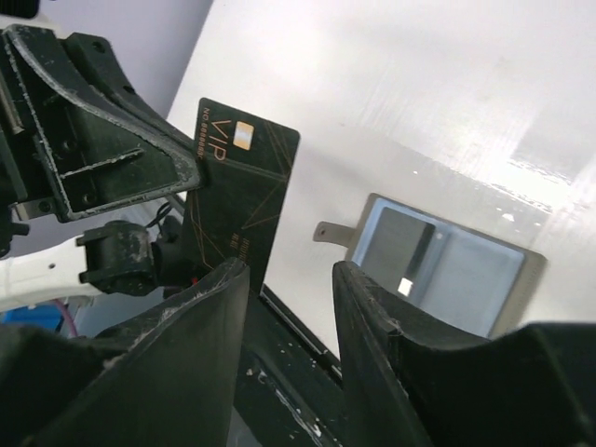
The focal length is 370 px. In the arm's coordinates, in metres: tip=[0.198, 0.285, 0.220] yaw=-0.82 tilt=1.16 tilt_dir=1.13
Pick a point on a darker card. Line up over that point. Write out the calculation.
Darker card: pixel (245, 151)
Spot straight below the gripper: (448, 272)
Offset right in the picture ≈ -0.017 m
Offset up in the picture ≈ 0.050 m
Picture right, in the arm's axes = (cos(yaw), sin(yaw)) = (cos(-0.82), sin(-0.82)) = (0.682, -0.731)
Picture up, in the arm's axes = (-sin(yaw), cos(yaw)) = (0.731, 0.682)
Move = offset right × picture right + offset up × picture up = -0.017 × (0.682, -0.731) + 0.050 × (0.731, 0.682) = (0.025, 0.047) m
Target = tip + move = (0.198, 0.285) + (0.025, 0.047) = (0.223, 0.332) m
Length of the move = √(0.025² + 0.047²) = 0.053 m
Lined up before moving (within 0.02 m)? 0.053 ≥ 0.02, so no
